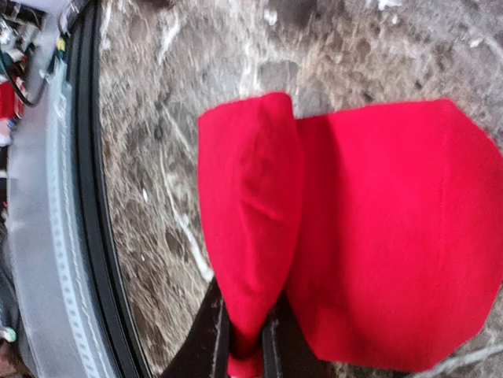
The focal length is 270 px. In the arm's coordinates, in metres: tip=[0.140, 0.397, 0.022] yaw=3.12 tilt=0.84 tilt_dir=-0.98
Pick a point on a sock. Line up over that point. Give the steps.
Sock: pixel (251, 205)
Spot straight below the gripper: (270, 274)
Offset right in the picture ≈ 0.011 m, ignoring height (the point only appears left of the landing spot because of the viewpoint)
Offset up in the picture ≈ 0.025 m
Picture right, in the arm's axes = (cos(yaw), sin(yaw)) = (cos(3.12), sin(3.12)) = (-1.000, 0.022)
Picture up, in the arm's axes = (-sin(yaw), cos(yaw)) = (-0.022, -1.000)
Move = offset right * picture right + offset up * picture up = 0.011 * (-1.000, 0.022) + 0.025 * (-0.022, -1.000) = (-0.012, -0.025) m
Target = tip + move = (0.140, 0.397) + (-0.012, -0.025) = (0.128, 0.372) m
Distance to move = sqrt((-0.012)^2 + (-0.025)^2) = 0.028 m
Lined up before moving (within 0.02 m)? 0.028 >= 0.02, so no
